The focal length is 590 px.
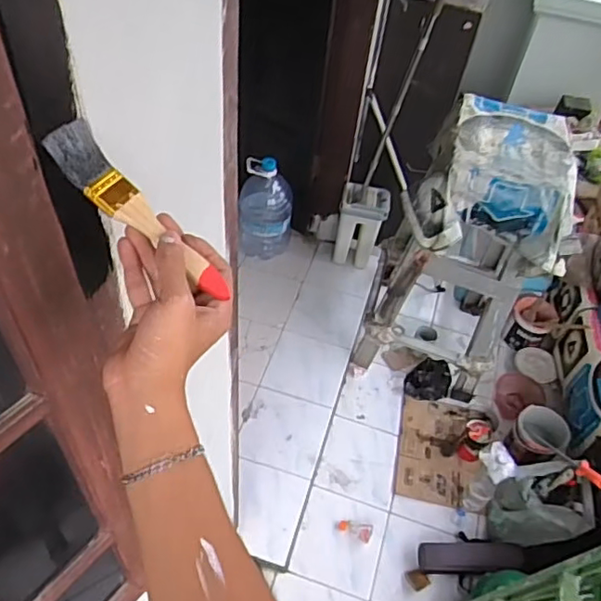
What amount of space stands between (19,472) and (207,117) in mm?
1485

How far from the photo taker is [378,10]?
2056mm

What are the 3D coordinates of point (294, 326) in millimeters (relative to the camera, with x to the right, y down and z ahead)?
(-26, 109, 2515)

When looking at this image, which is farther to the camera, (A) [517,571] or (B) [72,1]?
(A) [517,571]

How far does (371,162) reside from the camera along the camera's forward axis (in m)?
2.409

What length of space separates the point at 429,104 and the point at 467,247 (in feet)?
2.668

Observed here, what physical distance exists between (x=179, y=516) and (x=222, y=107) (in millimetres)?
482

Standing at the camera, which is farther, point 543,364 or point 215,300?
point 543,364

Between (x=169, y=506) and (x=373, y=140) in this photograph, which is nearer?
(x=169, y=506)

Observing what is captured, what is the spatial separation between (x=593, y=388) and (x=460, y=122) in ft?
3.280

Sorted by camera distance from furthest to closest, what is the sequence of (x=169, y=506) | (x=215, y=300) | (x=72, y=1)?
(x=72, y=1)
(x=215, y=300)
(x=169, y=506)

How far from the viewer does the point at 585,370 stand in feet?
6.764

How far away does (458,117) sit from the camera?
1.806 meters

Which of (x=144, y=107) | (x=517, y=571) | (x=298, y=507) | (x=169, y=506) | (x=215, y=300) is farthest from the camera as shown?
(x=298, y=507)

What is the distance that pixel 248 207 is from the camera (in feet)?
8.407

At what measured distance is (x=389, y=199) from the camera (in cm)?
240.5

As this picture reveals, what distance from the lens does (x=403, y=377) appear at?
229.9cm

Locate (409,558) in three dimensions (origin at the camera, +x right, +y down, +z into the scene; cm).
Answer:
(34.1, 80.7, 184.7)

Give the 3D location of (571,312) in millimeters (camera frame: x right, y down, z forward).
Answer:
(1053, 45, 2294)

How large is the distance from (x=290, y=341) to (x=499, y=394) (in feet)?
2.686

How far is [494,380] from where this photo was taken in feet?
7.441

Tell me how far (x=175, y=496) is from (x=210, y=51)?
1.565 ft

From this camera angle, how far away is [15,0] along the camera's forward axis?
352 mm
